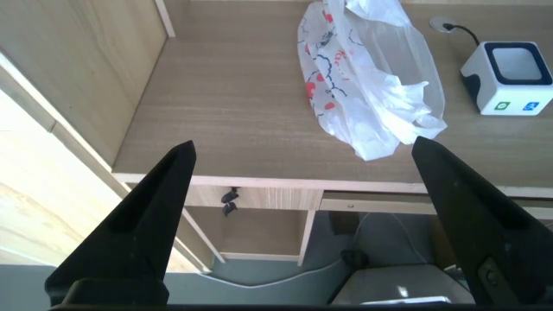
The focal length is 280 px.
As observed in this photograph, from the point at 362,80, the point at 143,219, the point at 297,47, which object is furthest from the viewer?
the point at 297,47

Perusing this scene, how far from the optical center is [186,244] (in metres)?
0.749

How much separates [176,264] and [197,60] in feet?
1.988

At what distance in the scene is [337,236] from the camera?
41.78 inches

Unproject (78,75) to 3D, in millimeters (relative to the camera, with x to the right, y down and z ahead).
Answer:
(-243, -106, 348)

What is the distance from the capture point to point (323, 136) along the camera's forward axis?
44.8 cm

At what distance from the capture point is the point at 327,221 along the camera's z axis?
42.95 inches

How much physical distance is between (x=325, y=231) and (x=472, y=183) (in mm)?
1019

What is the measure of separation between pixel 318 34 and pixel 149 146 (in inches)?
13.20

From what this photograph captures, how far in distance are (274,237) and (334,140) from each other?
1.952 ft

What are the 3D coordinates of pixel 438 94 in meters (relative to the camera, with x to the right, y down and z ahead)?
(0.254, -0.106, 0.448)

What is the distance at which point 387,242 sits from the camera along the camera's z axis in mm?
1046

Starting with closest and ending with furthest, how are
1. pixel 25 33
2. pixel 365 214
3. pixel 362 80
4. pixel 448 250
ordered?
pixel 25 33, pixel 362 80, pixel 448 250, pixel 365 214

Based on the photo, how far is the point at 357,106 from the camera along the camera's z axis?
392 mm

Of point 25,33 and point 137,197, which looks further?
point 25,33

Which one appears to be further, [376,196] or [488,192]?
[376,196]

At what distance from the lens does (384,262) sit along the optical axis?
1009 mm

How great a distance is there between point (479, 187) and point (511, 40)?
69.7 cm

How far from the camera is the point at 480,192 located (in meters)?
0.089

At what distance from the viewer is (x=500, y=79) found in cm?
43.9

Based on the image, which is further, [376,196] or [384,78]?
[376,196]

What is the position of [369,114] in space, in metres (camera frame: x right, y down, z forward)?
(0.124, -0.063, 0.383)

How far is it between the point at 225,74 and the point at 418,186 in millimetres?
375
